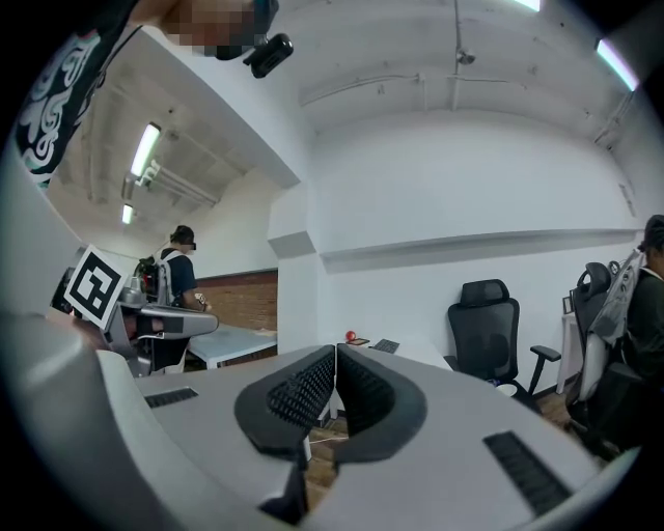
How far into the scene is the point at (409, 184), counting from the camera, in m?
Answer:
The point at (409, 184) sits about 1.213 meters away.
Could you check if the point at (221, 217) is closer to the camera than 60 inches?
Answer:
No.
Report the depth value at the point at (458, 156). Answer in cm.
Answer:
It's 108.9 centimeters away.
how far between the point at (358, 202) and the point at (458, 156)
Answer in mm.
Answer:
About 1120 millimeters, straight-line.
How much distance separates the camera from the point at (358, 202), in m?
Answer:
1.346 meters, roughly.
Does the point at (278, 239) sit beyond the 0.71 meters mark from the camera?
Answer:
Yes.
